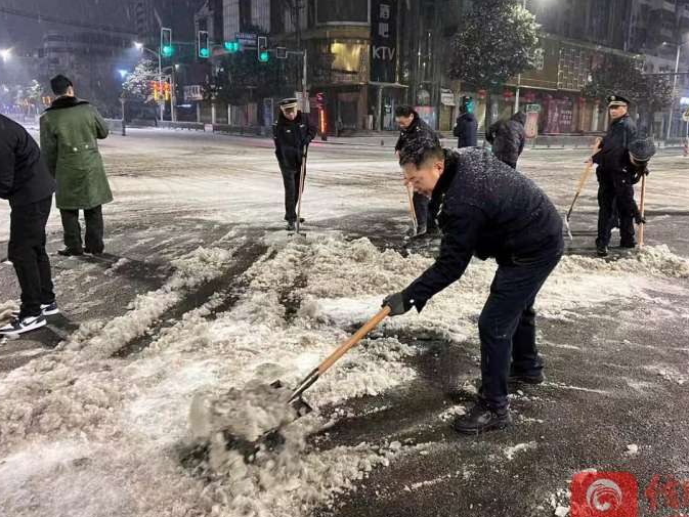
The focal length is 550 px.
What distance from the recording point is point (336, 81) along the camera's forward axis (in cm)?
4087

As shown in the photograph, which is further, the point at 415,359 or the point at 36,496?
the point at 415,359

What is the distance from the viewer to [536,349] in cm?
364

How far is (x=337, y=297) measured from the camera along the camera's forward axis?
507 cm

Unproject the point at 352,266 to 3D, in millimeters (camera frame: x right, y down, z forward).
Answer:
(92, 88, 5953)

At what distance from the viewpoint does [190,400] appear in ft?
10.7

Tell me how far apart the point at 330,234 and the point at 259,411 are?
4785 millimetres

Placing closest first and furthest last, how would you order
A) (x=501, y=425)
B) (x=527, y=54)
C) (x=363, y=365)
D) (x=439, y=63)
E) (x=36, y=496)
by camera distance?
1. (x=36, y=496)
2. (x=501, y=425)
3. (x=363, y=365)
4. (x=527, y=54)
5. (x=439, y=63)

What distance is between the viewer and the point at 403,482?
259cm

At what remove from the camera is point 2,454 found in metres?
2.83

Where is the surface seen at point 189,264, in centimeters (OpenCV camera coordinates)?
(-166, 6, 600)

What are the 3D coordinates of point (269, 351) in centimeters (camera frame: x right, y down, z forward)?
(-52, 66, 393)

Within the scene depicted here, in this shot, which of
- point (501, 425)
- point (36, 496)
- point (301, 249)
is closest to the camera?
point (36, 496)

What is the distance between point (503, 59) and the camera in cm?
3421

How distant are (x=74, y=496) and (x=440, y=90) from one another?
140ft

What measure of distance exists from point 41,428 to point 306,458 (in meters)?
1.45

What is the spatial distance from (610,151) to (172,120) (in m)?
62.3

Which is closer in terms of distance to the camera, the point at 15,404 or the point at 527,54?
the point at 15,404

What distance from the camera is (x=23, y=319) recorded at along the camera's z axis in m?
4.34

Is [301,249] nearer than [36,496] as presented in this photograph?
No

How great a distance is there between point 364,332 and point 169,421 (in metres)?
1.22

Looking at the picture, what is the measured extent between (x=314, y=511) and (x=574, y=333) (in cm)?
278

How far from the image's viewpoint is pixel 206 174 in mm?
14602
